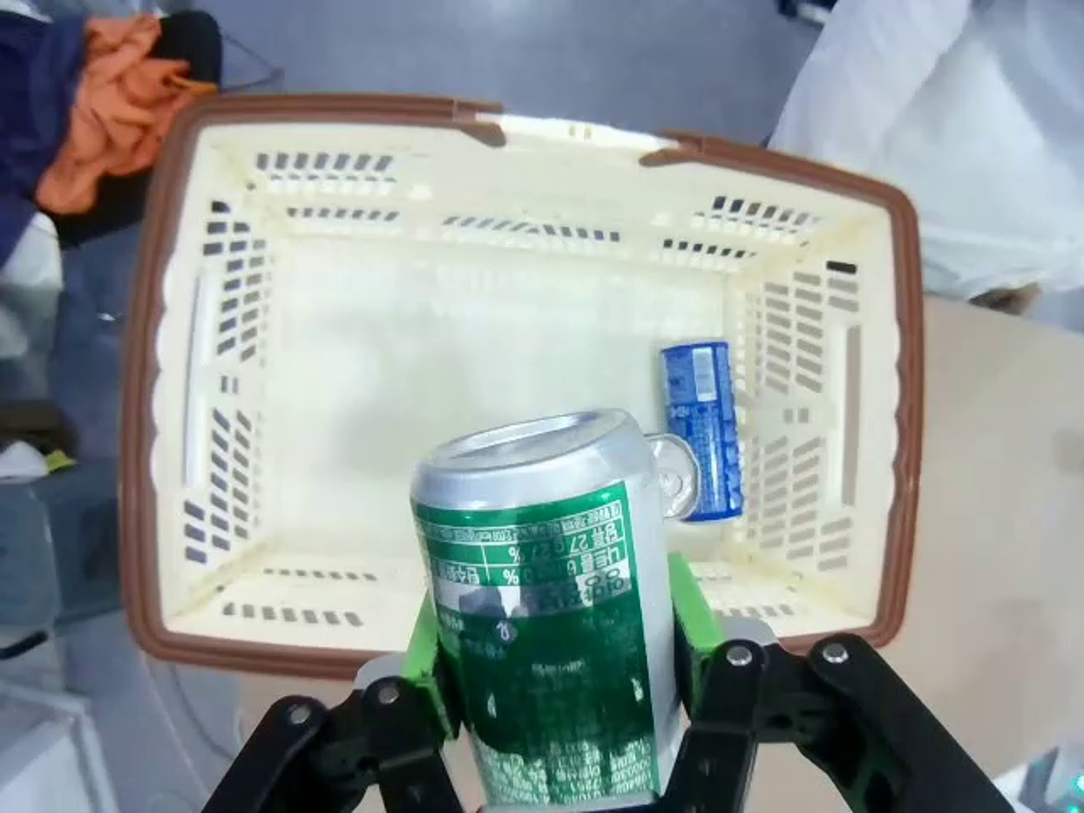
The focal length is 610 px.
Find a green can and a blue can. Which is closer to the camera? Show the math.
Green can: at (534, 561), depth: about 10.7 cm
Blue can: at (698, 425), depth: about 42.6 cm
Comparison: 10.7 < 42.6
Answer: green can
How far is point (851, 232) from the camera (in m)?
0.318
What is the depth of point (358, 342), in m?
0.419
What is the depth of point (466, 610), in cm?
11.2
